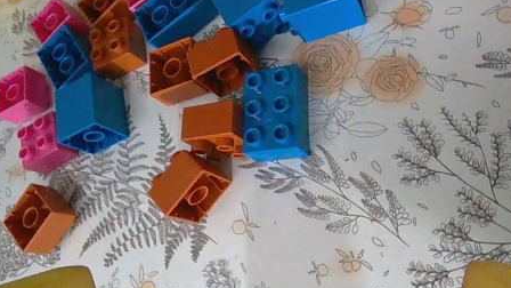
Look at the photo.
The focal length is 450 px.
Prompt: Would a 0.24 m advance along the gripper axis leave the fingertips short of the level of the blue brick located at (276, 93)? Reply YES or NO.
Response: NO

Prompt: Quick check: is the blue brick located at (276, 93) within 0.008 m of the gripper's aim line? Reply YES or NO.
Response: NO

